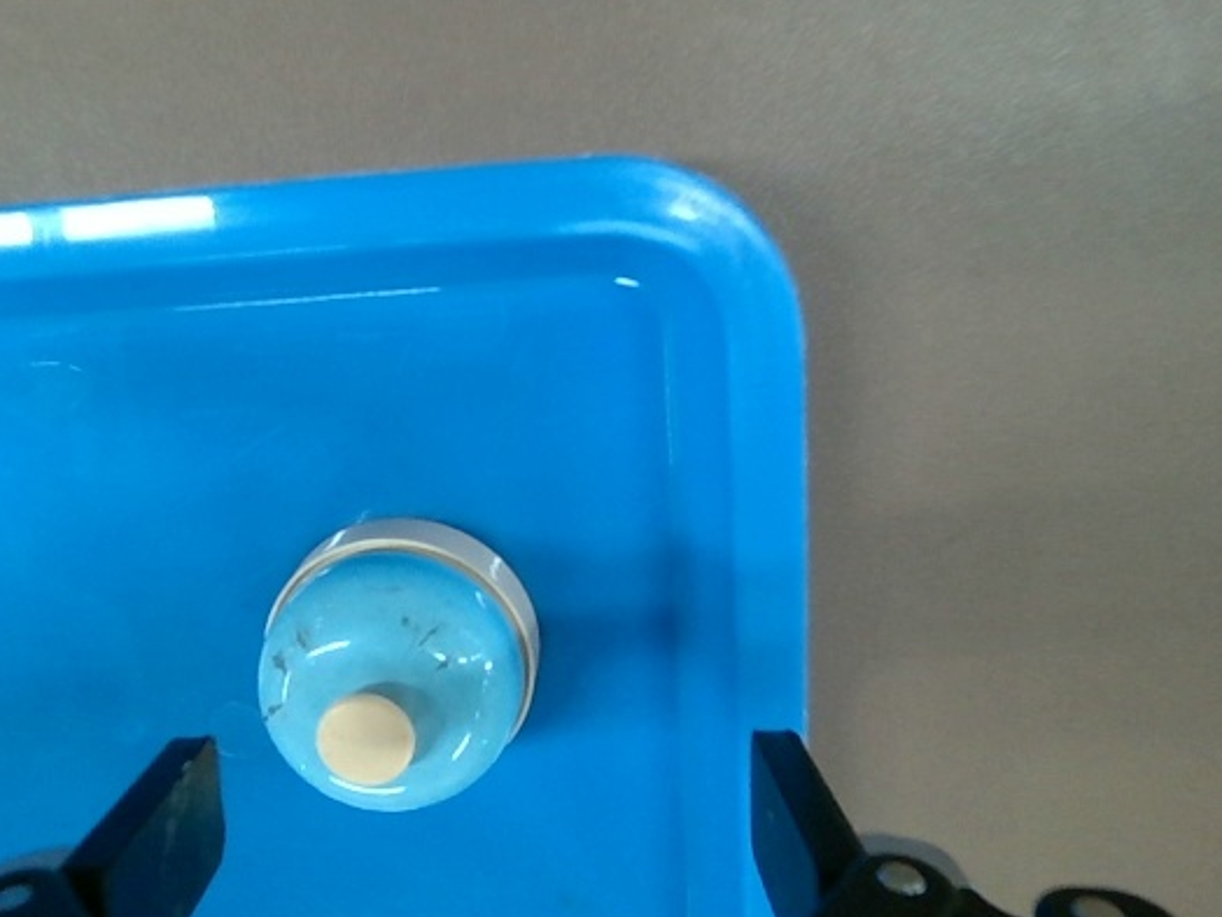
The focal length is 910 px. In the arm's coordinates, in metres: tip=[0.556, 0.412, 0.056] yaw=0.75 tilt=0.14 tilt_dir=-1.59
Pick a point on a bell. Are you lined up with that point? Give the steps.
Bell: pixel (404, 659)
Where the gripper would land: (504, 678)
Offset right in the picture ≈ -0.019 m
Offset up in the picture ≈ 0.009 m
Picture right, in the arm's axes = (cos(yaw), sin(yaw)) = (cos(0.75), sin(0.75)) = (0.732, 0.682)
Picture up, in the arm's axes = (-sin(yaw), cos(yaw)) = (-0.682, 0.732)
Move = offset right * picture right + offset up * picture up = -0.019 * (0.732, 0.682) + 0.009 * (-0.682, 0.732) = (-0.020, -0.006) m
New position = tip + move = (0.556, 0.412) + (-0.020, -0.006) = (0.536, 0.406) m
Length of the move = sqrt((-0.020)^2 + (-0.006)^2) = 0.021 m
Lined up (within 0.02 m)? 0.021 >= 0.02, so no
